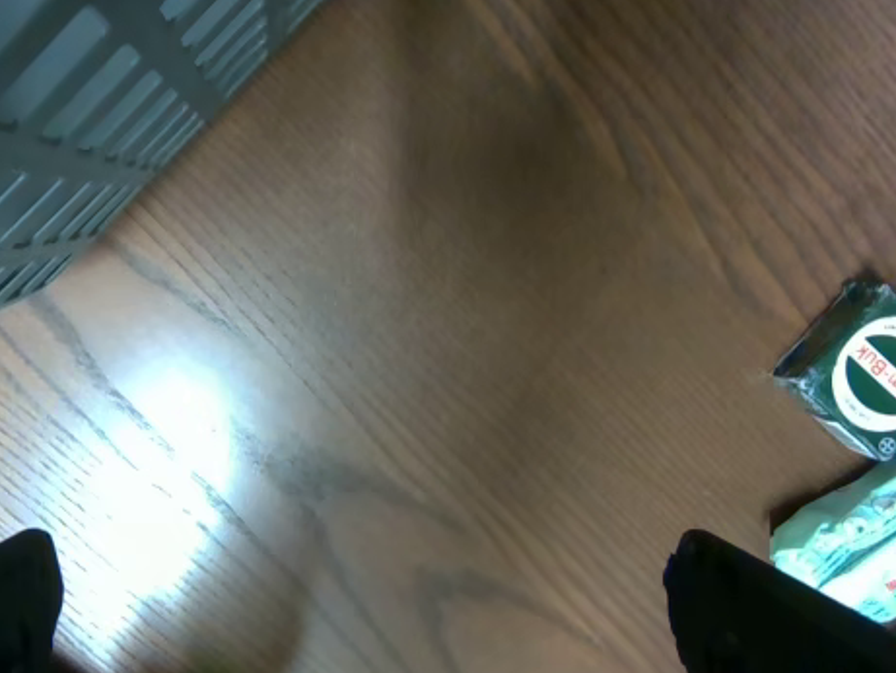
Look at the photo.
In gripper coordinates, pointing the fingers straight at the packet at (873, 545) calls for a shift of 0.250m right and 0.148m down.
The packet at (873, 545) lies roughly 0.331m from the fingertips.
